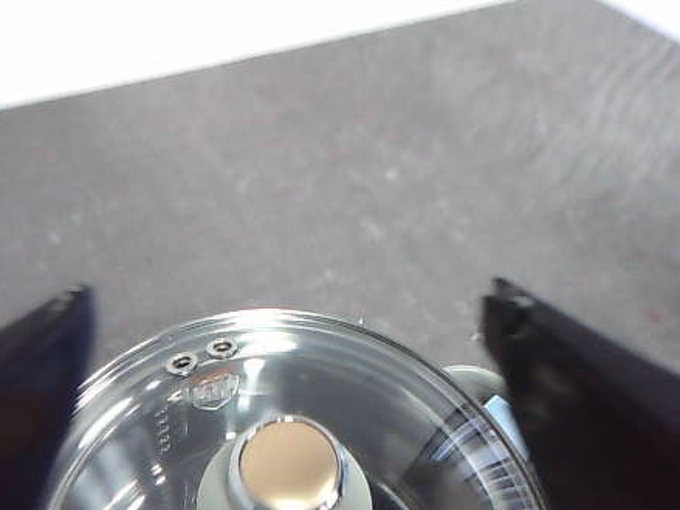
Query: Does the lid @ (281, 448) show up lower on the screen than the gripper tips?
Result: Yes.
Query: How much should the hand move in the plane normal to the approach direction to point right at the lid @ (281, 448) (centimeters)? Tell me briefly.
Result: It's 0.4 cm to the left and 13.0 cm down.
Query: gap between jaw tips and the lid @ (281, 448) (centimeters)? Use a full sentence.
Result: The gap from the gripper tips to the lid @ (281, 448) is around 16.6 cm.
